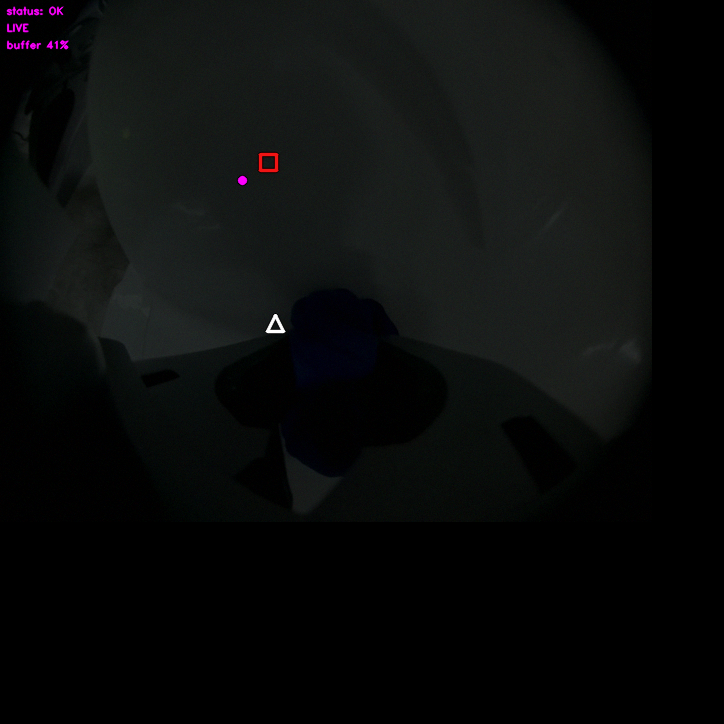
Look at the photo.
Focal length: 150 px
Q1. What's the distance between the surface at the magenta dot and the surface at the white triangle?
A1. 0.090 m

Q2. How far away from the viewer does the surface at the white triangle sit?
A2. 0.092 m

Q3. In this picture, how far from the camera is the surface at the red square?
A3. 0.077 m

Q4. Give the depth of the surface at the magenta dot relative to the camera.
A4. 0.078 m

